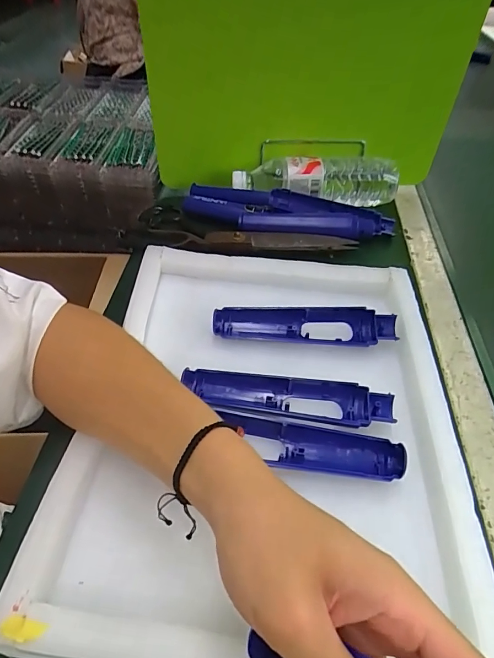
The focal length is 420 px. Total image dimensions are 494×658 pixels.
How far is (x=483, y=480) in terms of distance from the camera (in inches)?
13.32

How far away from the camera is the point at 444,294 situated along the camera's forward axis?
489mm

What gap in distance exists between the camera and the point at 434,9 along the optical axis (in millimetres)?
331

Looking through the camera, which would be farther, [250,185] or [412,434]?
[250,185]

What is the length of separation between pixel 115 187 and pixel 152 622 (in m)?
0.804

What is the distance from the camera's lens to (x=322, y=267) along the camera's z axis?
449 mm

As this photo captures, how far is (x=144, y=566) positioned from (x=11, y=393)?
0.158m

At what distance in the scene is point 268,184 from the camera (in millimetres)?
592

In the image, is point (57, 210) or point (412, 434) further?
point (57, 210)

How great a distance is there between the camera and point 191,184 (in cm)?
59.0

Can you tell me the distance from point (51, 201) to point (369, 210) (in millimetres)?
675

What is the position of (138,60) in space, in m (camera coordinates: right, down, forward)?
(-0.342, -0.850, 1.312)

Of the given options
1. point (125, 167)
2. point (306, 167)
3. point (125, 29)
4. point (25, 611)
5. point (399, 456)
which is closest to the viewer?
point (25, 611)

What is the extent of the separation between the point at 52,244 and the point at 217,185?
56.0 centimetres

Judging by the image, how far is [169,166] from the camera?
55.6 cm

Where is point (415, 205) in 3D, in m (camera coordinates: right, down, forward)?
(0.251, -0.183, 0.615)

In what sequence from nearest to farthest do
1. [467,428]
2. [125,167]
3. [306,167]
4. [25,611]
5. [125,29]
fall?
[25,611] < [467,428] < [306,167] < [125,167] < [125,29]

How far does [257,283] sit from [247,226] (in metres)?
0.117

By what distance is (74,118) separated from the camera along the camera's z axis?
1.013 meters

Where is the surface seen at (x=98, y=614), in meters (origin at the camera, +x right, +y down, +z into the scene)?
(-0.082, 0.159, 0.231)

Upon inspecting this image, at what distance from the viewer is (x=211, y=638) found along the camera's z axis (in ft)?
0.744

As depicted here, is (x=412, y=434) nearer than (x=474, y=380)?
Yes

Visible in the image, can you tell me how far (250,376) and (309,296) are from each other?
145 millimetres
